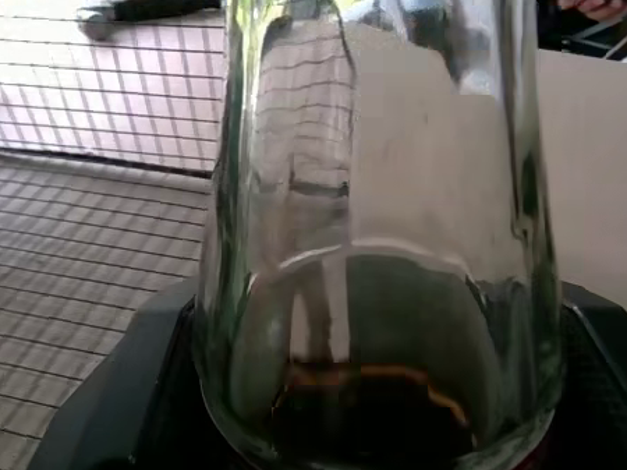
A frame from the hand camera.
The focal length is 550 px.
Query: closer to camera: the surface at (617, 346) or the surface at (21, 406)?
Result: The surface at (617, 346) is closer to the camera.
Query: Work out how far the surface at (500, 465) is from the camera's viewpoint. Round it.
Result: I'd say 6cm.
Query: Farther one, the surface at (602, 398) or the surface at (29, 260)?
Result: The surface at (29, 260), by depth.
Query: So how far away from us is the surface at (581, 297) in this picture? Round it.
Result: 7cm, roughly.
